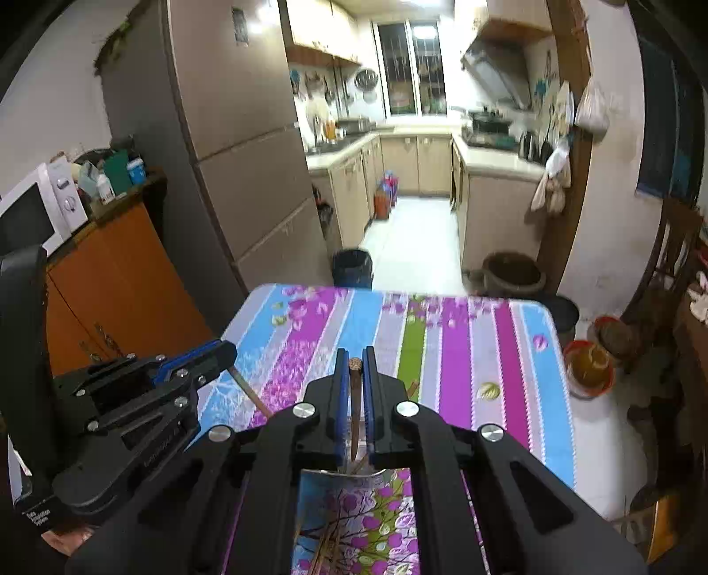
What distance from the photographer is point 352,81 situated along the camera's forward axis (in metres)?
2.512

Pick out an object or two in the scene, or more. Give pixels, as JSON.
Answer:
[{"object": "dark chopstick", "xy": [355, 398]}]

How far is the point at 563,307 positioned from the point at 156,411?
5.470 feet

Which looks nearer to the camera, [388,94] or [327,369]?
[327,369]

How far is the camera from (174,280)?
845mm

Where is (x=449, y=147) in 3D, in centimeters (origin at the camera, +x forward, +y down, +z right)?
(241.5, -150.1, 96.8)

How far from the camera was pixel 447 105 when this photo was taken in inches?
101.04

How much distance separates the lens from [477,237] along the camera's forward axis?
60.38 inches

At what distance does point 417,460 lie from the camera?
6.1 centimetres

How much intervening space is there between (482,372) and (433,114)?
10.969ft

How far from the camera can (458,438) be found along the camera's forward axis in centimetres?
7.0

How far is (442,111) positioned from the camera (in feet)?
8.767

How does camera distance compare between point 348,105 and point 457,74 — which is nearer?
point 457,74

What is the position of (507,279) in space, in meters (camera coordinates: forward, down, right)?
(1.478, -0.078, 0.924)

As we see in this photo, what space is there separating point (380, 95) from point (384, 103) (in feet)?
0.372

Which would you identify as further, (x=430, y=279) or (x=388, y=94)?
(x=388, y=94)

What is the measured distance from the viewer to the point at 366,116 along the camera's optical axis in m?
2.798

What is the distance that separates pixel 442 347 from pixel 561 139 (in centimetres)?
122.3
